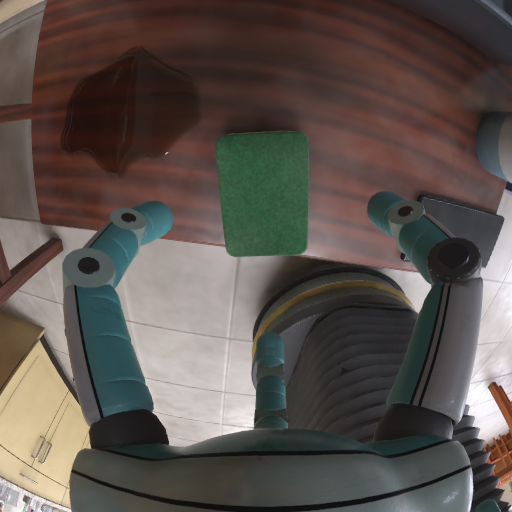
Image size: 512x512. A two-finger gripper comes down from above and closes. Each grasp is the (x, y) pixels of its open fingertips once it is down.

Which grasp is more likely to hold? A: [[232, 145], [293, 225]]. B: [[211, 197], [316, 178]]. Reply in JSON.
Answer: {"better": "B", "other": "too_narrow"}

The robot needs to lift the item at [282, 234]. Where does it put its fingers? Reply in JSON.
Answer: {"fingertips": [[210, 194], [318, 188]]}

